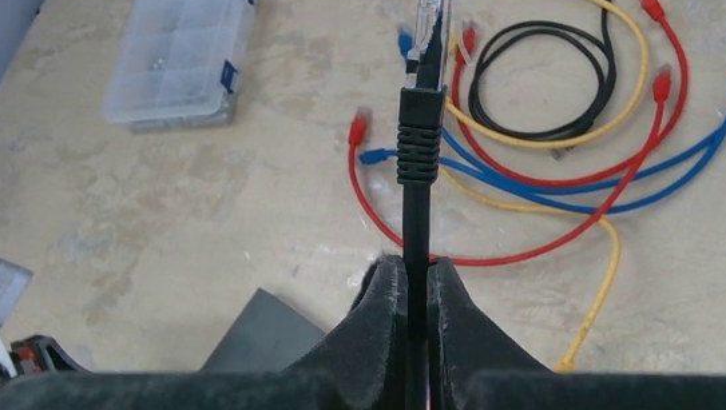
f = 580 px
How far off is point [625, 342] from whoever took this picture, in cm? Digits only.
41.3
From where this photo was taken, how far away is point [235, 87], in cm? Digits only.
60.9
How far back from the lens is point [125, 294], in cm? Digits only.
57.7
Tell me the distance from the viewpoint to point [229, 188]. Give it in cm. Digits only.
58.8
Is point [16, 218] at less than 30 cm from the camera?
no
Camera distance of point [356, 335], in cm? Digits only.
9.3
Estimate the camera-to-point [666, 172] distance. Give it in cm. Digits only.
45.0
